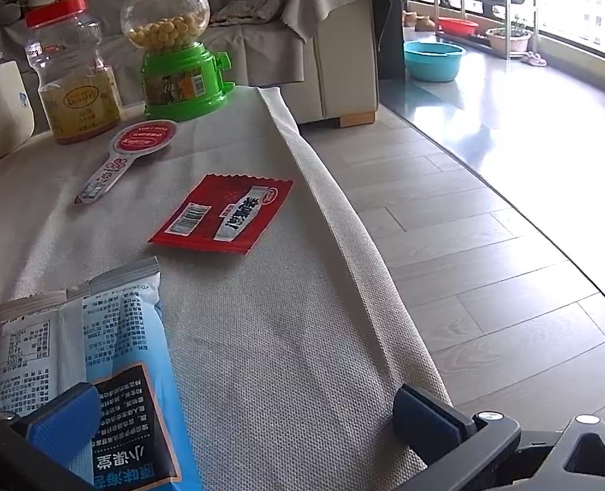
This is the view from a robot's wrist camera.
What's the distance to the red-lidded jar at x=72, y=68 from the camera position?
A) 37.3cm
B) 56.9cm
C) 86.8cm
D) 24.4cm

A) 37.3cm

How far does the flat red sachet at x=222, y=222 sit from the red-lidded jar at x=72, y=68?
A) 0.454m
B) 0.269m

B) 0.269m

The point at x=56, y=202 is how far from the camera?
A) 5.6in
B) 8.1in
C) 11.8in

C) 11.8in

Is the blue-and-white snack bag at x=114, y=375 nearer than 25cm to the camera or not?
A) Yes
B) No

A) Yes

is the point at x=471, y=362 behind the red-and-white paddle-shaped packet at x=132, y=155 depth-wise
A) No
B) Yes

B) Yes

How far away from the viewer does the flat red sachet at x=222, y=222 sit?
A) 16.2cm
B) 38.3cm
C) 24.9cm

C) 24.9cm

